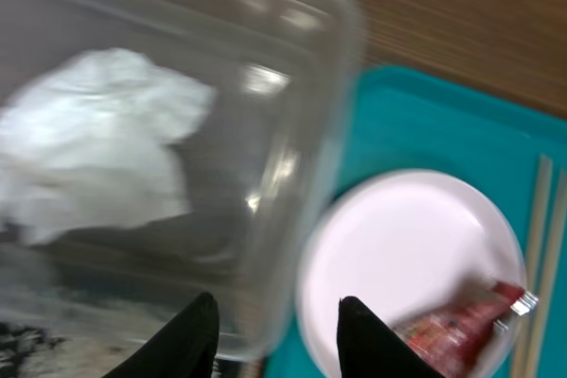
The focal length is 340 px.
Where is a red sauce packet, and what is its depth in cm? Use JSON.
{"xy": [446, 335], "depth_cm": 27.0}
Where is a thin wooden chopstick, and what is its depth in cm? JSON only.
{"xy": [543, 188], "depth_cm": 30.7}
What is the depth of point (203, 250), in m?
0.256
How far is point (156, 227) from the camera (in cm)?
24.7
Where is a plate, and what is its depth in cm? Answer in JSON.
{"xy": [413, 237], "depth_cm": 28.2}
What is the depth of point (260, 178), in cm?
26.2
